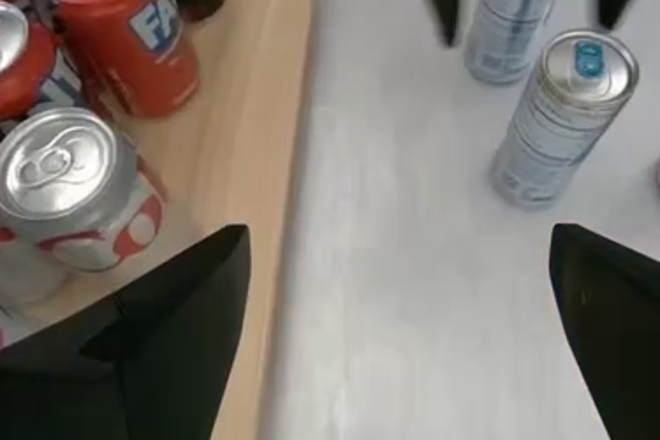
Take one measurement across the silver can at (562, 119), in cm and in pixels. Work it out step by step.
Physical span ≈ 4.9 cm
Opposite edges: (524, 92), (595, 143)
Span in pixels = √((595 - 524)² + (143 - 92)²) = 87 px
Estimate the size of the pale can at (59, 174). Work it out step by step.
Physical span ≈ 7.5 cm
Opposite edges: (15, 130), (137, 252)
Span in pixels = √((137 - 15)² + (252 - 130)²) = 173 px
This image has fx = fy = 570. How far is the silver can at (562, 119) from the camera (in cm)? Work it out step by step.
Depth = focal length · physical span / span in pixels = 570 · 4.9 / 87 = 32.1 cm
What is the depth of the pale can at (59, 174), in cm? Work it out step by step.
Depth = focal length · physical span / span in pixels = 570 · 7.5 / 173 = 24.7 cm
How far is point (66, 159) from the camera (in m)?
0.24
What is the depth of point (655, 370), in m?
0.07
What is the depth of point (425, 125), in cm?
44.0
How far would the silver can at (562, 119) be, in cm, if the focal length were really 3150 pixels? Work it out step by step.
Depth = focal length · physical span / span in pixels = 3150 · 4.9 / 87 = 177.4 cm
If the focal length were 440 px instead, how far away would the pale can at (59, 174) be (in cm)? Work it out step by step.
Depth = focal length · physical span / span in pixels = 440 · 7.5 / 173 = 19.1 cm
